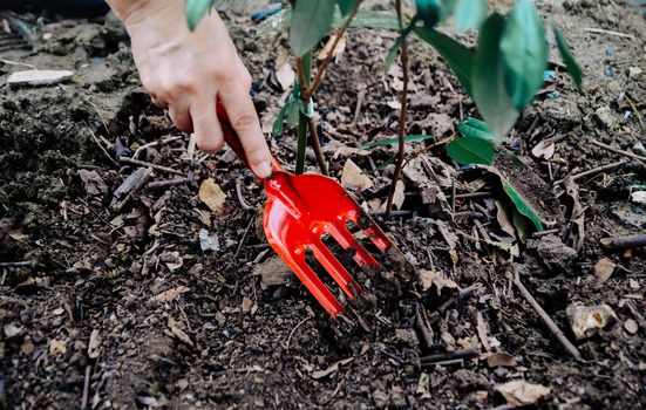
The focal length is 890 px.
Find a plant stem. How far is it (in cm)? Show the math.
Pixel: (306, 120)
Opposite edges: (303, 56), (304, 170)
Size in the image = √((304 − 303)² + (170 − 56)²) = 114 px
Actual size ≈ 8.4 cm
Depth = focal length × actual size ÷ size in the image = 890 × 8.4 ÷ 114 = 65.6 cm
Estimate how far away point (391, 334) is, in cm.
67.3
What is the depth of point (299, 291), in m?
0.702
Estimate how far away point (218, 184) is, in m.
0.782
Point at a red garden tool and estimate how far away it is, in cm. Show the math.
Pixel: (310, 226)
Opposite edges: (218, 107), (359, 292)
Size in the image = √((359 − 218)² + (292 − 107)²) = 233 px
Actual size ≈ 18.5 cm
Depth = focal length × actual size ÷ size in the image = 890 × 18.5 ÷ 233 = 70.7 cm
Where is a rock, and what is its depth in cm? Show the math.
Pixel: (39, 77)
Opposite edges: (7, 80), (73, 74)
Size in the image = √((73 − 7)² + (80 − 74)²) = 66 px
Actual size ≈ 6.2 cm
Depth = focal length × actual size ÷ size in the image = 890 × 6.2 ÷ 66 = 83.6 cm
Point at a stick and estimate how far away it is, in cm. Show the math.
Pixel: (545, 318)
Opposite edges: (511, 267), (579, 361)
Size in the image = √((579 − 511)² + (361 − 267)²) = 116 px
Actual size ≈ 8.6 cm
Depth = focal length × actual size ÷ size in the image = 890 × 8.6 ÷ 116 = 66.0 cm
